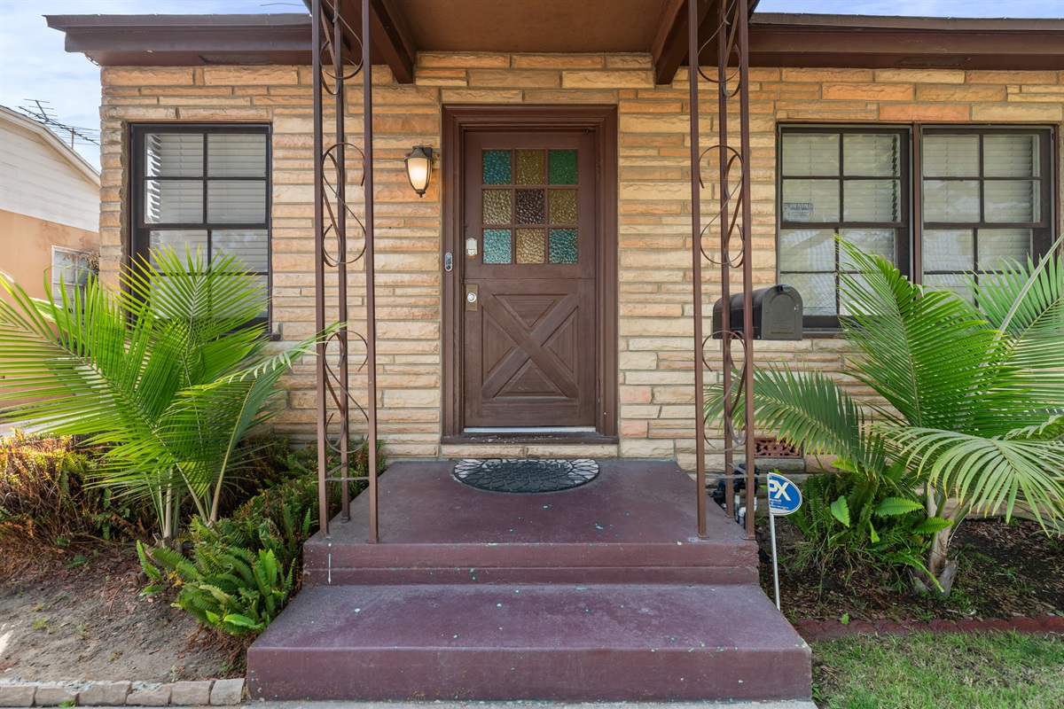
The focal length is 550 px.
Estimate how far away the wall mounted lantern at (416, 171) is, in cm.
338.1
